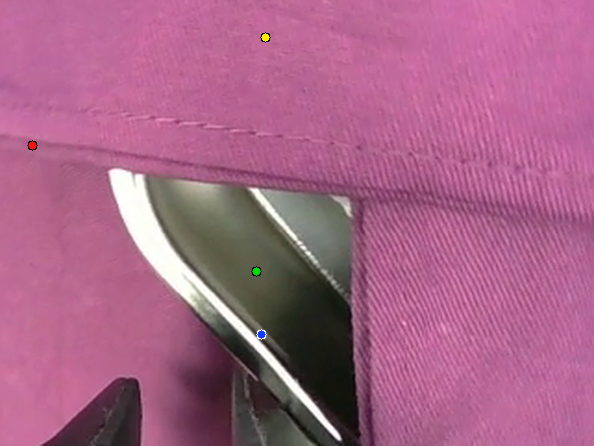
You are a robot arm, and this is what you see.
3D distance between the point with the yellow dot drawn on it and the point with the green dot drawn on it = 0.041m
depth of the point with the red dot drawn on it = 0.144m
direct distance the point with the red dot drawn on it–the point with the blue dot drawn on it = 0.060m
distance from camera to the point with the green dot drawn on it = 0.135m
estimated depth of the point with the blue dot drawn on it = 0.130m
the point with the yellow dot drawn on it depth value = 0.124m
